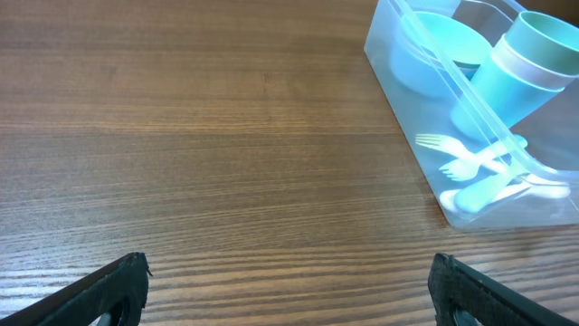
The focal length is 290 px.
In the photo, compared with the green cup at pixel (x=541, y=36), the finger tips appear lower.
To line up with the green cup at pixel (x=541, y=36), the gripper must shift right.
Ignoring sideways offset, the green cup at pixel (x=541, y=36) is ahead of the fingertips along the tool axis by 20.3 centimeters.
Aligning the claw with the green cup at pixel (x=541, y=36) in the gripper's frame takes 21.7 centimeters right and 6.0 centimeters up.
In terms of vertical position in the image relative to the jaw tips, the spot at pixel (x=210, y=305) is further down.
